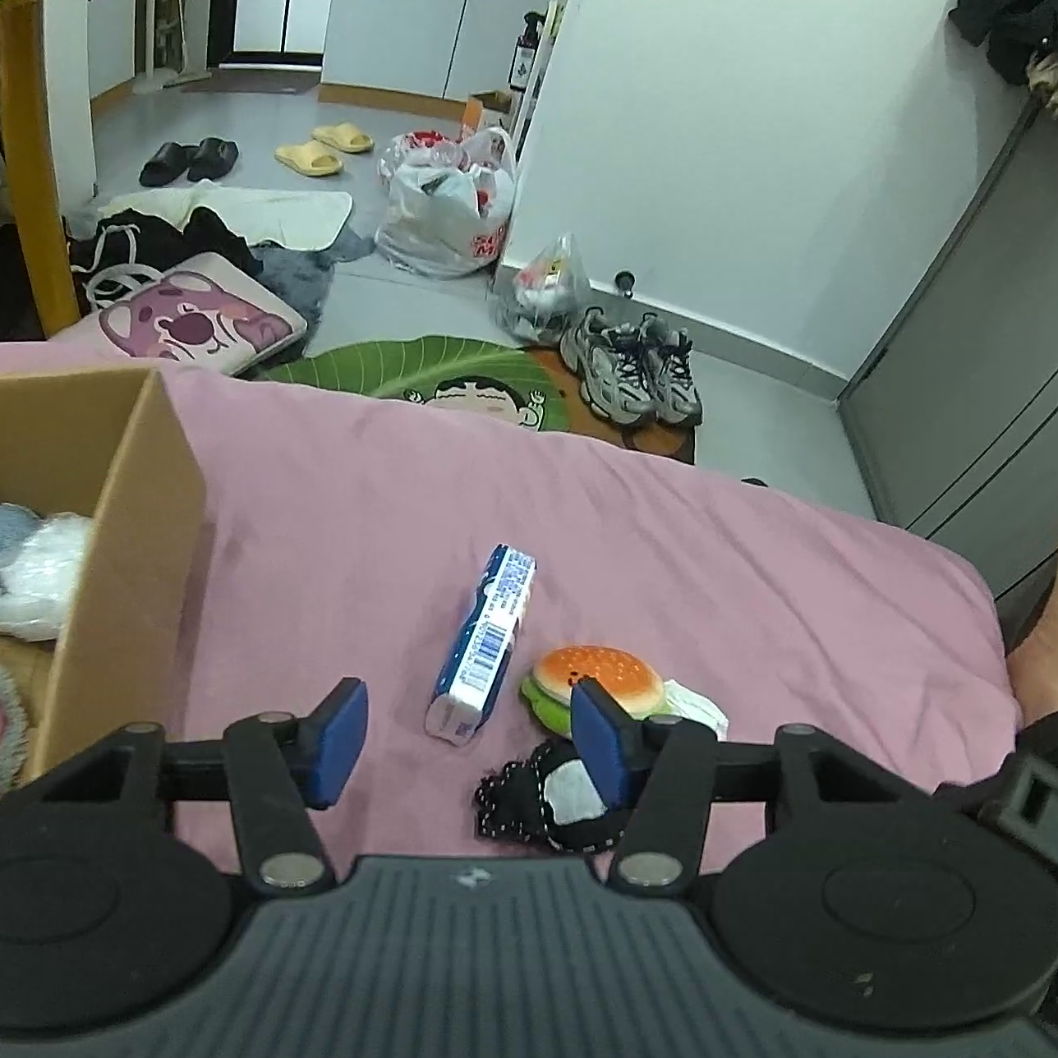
> If this photo were flipped top-to-bottom, which side of the blue tissue pack at <482, 647> would the blue-and-white plush at <15, 563> be on: left or right?
Options: right | left
left
> Were the blue tissue pack at <482, 647> swapped with the blue-and-white plush at <15, 563>, would the blue tissue pack at <482, 647> move toward the left side of the frame?
Options: no | yes
yes
> Suppose the cardboard box at <149, 523> moved straight down the image without any sideways drift. Would it end up in the left half of the frame?
Options: no | yes
yes
